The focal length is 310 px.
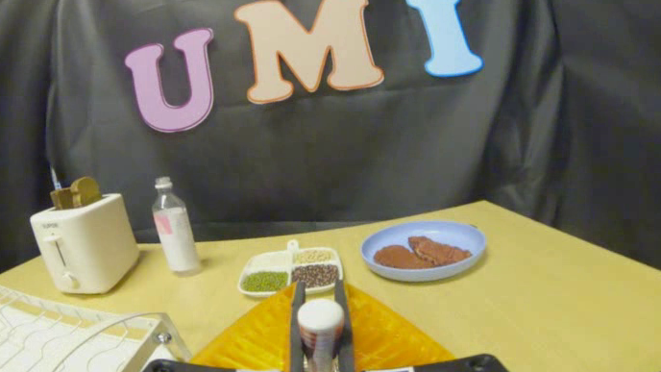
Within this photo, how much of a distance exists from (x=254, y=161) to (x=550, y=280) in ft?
2.331

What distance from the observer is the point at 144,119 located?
748 mm

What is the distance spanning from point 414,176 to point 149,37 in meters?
0.861

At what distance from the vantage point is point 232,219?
0.819 m

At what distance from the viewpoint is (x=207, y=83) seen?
29.16 inches

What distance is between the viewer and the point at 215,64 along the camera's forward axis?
2.391ft

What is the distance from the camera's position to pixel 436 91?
29.32 inches

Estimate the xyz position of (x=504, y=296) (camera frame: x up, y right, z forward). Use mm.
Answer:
(-164, 218, 330)

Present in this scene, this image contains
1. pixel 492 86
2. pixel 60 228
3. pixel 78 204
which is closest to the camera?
pixel 60 228

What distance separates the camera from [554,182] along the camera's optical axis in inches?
28.91

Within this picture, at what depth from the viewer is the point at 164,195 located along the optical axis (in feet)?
1.599

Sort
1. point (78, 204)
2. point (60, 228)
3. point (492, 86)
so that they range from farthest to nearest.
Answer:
point (492, 86) > point (78, 204) > point (60, 228)

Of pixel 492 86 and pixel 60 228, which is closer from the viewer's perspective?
pixel 60 228

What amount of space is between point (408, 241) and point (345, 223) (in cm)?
32.1

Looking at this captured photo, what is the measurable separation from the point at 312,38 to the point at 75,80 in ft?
2.389

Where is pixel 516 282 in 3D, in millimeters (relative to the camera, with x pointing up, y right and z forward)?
(-153, 248, 352)

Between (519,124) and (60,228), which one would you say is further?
(519,124)

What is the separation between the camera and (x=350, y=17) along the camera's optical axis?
0.715 m

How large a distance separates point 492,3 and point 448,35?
0.214 m

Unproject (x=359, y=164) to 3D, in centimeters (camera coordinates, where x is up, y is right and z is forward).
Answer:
(6.1, 7.5, 79.8)

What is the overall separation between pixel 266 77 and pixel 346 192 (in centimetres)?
39.9

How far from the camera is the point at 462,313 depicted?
31.8 cm

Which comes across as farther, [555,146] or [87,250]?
[555,146]
